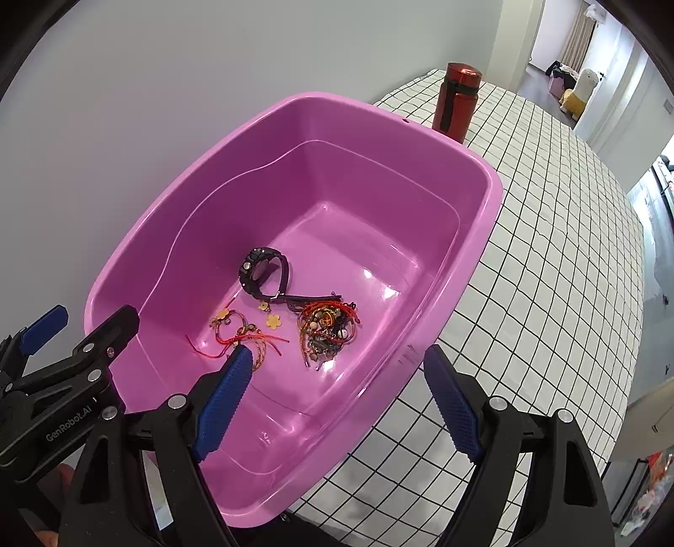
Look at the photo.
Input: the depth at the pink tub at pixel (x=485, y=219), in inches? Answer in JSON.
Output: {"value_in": 6.4}
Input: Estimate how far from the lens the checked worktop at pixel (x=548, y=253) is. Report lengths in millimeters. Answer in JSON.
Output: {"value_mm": 348}
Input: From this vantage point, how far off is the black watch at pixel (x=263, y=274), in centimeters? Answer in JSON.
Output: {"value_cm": 34.9}
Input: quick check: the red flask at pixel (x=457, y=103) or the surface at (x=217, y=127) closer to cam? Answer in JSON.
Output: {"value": "surface at (x=217, y=127)"}
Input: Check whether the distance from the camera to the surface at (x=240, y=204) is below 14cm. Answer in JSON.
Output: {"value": false}
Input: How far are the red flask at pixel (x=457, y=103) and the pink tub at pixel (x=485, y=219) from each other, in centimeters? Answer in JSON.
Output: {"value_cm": 33.8}
